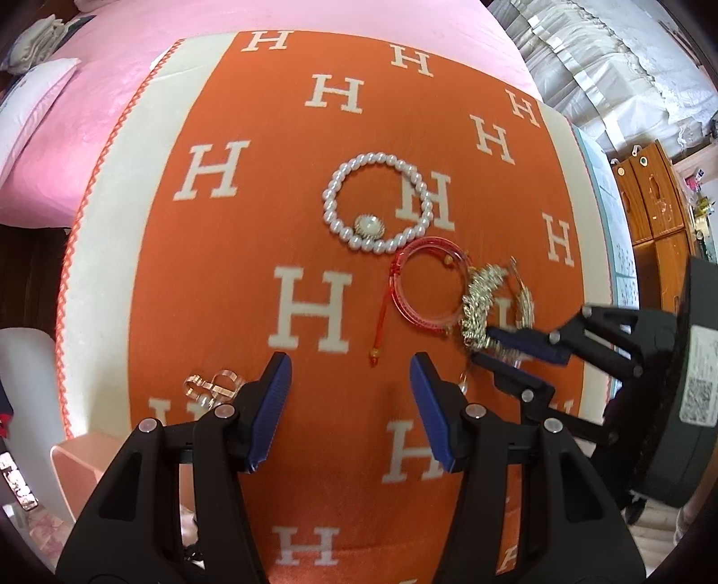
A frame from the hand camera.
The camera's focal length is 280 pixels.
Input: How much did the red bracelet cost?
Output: I can't tell its price from the photo.
Input: For this image, determine the depth of the surface at (203,197). Give it in inches. Roughly is fine. Format: JSON
Output: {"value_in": 7}
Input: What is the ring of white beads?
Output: A pearl-style bracelet
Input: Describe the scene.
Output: Several pieces of jewelry lie on an orange cloth patterned with pale letter H's. Black gripper jaws with blue pads reach in from the bottom, and another black gripper at the right is by a silvery bracelet. Pink bedding and a wooden cabinet are visible in the background.
Input: Estimate depth: the orange blanket @ (251,279). Give it in inches. Roughly is fine. Format: JSON
Output: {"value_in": 7}
Input: Between the surface at (333,117) and the surface at (197,267), which is nearer the lens? Format: JSON
Output: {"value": "surface at (197,267)"}
